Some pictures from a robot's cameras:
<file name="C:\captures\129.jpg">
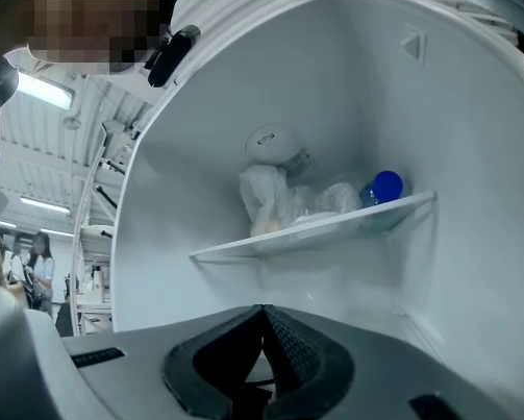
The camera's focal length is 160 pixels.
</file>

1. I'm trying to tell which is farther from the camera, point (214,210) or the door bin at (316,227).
point (214,210)
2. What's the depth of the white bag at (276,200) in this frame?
13.6 inches
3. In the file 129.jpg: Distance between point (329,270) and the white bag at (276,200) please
9.8 inches
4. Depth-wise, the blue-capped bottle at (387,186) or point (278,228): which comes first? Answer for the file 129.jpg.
the blue-capped bottle at (387,186)
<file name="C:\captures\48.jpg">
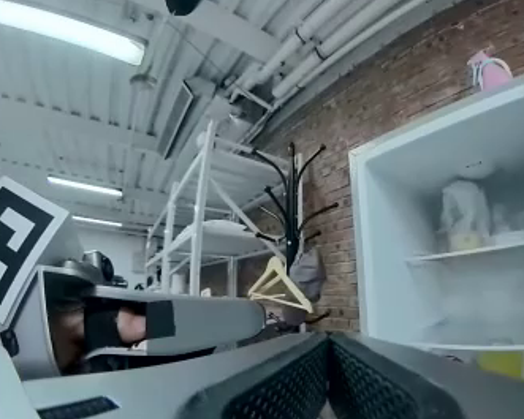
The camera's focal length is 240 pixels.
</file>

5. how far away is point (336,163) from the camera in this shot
56.8 inches
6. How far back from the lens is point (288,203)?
37.7 inches
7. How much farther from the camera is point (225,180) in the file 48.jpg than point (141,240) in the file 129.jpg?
61.2 inches
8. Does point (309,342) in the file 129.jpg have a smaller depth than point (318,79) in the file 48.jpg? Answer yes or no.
yes
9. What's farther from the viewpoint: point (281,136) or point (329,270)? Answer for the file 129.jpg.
point (329,270)
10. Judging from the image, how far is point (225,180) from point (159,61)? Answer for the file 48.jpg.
56.5 inches
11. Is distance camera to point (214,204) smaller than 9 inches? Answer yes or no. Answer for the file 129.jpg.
no
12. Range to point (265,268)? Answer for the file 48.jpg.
83.3 inches
